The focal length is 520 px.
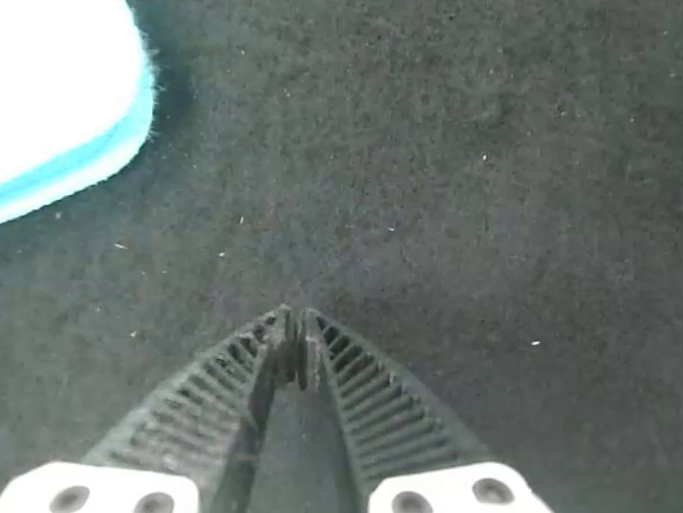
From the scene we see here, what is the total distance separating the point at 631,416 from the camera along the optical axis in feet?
0.469

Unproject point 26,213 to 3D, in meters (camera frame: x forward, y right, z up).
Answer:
(0.147, -0.091, 0.013)

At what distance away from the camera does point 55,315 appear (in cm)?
14.7

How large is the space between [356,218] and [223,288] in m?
0.043

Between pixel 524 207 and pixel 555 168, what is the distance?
1.4 centimetres

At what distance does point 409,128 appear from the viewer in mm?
147

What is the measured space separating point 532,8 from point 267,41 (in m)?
0.076

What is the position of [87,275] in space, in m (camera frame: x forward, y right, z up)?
(0.147, -0.073, -0.006)

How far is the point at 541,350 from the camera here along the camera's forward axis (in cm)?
14.4

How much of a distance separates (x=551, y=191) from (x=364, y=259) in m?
0.055

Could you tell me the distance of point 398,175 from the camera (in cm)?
14.7

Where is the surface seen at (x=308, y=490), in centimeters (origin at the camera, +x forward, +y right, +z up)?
(14.4, -0.9, -6.4)

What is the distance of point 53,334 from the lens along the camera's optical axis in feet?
0.482

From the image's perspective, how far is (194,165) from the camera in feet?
0.485

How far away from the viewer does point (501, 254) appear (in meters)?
0.145

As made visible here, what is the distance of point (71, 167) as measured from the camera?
0.146 metres

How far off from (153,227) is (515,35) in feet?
0.382

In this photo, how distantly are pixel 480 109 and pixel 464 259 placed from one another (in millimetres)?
43
